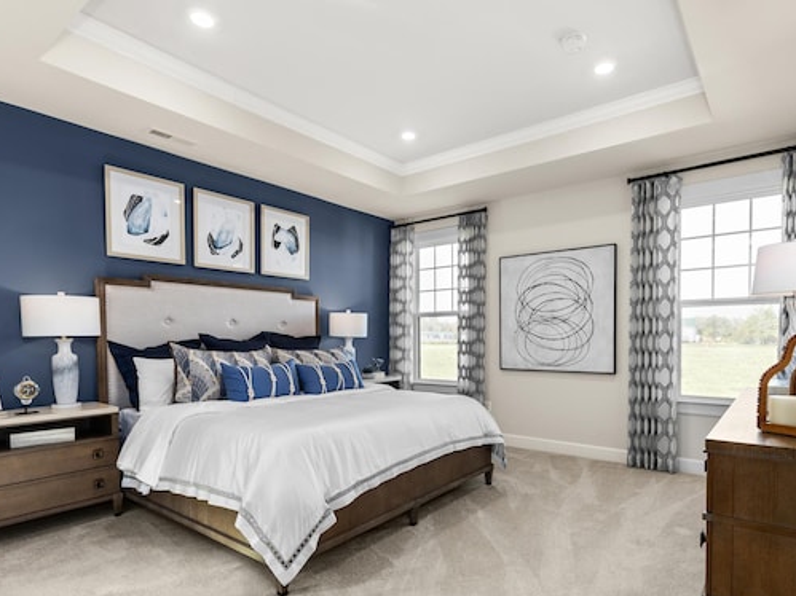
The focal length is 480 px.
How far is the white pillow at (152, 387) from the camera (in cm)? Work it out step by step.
Edge pixels: (142, 357), (142, 411)
True size ~ 39.2 cm
Size in pixels = 411 - 357 = 54 px
Distance = focal length * true size / size in pixels = 480 * 39.2 / 54 = 348.4 cm
